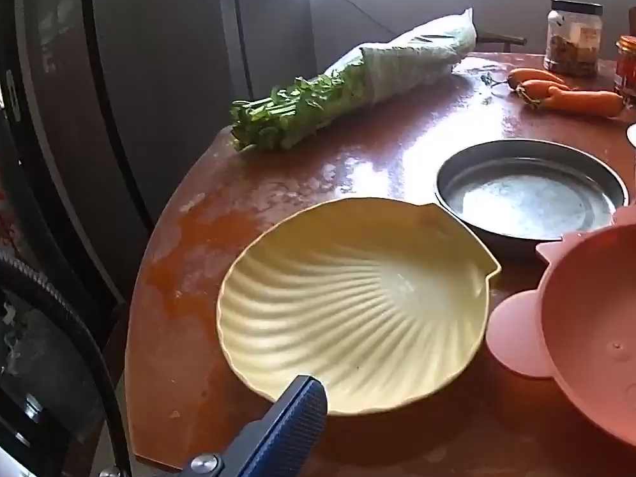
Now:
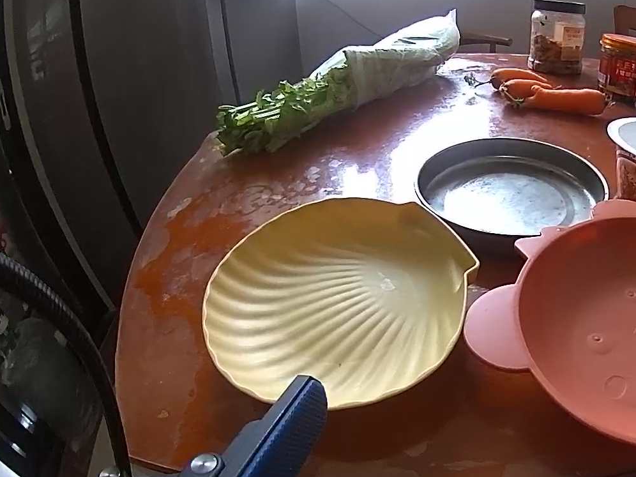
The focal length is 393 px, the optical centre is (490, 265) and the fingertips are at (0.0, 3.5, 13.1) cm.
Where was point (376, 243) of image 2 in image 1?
[395, 245]
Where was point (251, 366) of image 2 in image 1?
[266, 367]
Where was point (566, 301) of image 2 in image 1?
[587, 308]
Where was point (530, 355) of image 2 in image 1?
[553, 362]
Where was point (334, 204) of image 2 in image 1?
[351, 203]
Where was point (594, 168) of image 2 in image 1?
[613, 173]
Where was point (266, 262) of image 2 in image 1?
[282, 261]
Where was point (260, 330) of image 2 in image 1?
[276, 331]
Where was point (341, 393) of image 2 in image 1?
[359, 397]
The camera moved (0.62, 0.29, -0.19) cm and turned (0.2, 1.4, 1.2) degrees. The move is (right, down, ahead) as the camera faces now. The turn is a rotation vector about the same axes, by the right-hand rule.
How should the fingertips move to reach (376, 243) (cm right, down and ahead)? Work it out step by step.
In image 1: (395, 245)
Lens distortion: small
With the camera's turn undone = (395, 245) rotated by (-0.2, -1.4, -1.2) degrees = (384, 248)
Shift in x = 384 - 376 = 8 px, too small to triangulate
Estimated depth ≈ 23.3 cm
Right of the camera ≈ -7.0 cm
Down from the camera ≈ -1.4 cm
Offset = (right, down, depth) - fingertips = (-7.0, -1.4, 23.3) - (0.0, 3.5, 13.1) = (-7.0, -4.9, 10.2) cm
Between the fingers? no
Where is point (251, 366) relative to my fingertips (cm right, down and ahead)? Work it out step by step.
In image 1: (266, 367)
Lens distortion: too large to triangulate
Estimated depth ≈ 15.3 cm
Right of the camera ≈ -11.1 cm
Down from the camera ≈ 4.6 cm
Offset = (right, down, depth) - fingertips = (-11.1, 4.6, 15.3) - (0.0, 3.5, 13.1) = (-11.1, 1.1, 2.2) cm
Between the fingers? no
